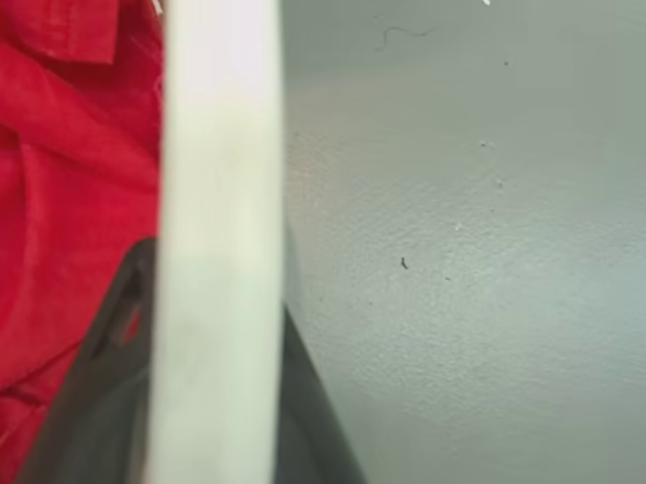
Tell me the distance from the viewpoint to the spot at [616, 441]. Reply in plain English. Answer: Measured from the camera, the spot at [616, 441] is 8.3 inches away.
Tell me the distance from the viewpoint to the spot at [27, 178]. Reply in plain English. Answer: Measured from the camera, the spot at [27, 178] is 6.8 inches away.
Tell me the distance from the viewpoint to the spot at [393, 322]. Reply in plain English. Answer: Measured from the camera, the spot at [393, 322] is 8.4 inches away.
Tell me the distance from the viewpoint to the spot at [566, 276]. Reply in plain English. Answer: Measured from the camera, the spot at [566, 276] is 8.4 inches away.
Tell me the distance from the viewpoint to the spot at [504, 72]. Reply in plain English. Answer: Measured from the camera, the spot at [504, 72] is 8.6 inches away.
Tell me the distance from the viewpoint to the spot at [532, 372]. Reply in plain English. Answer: Measured from the camera, the spot at [532, 372] is 8.4 inches away.
